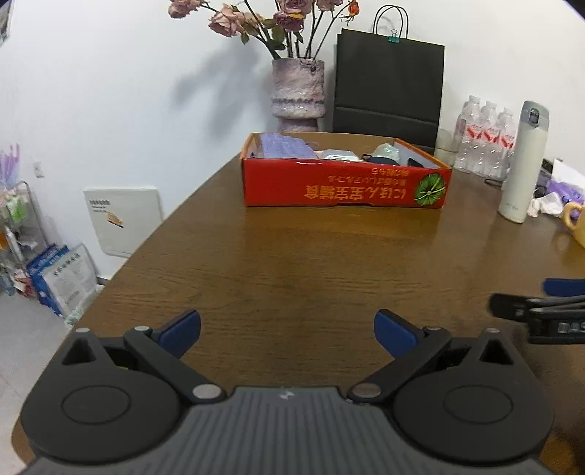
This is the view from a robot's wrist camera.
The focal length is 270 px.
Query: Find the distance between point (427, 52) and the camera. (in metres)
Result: 0.436 metres
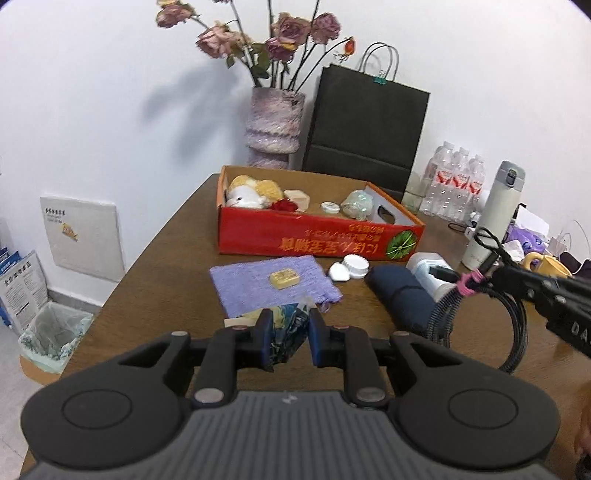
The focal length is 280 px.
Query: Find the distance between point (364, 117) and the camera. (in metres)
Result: 0.551 metres
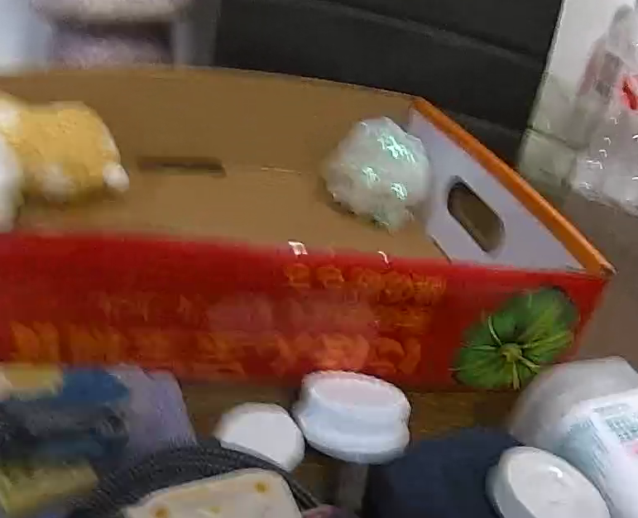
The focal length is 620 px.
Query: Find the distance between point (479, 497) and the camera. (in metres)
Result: 0.172 metres
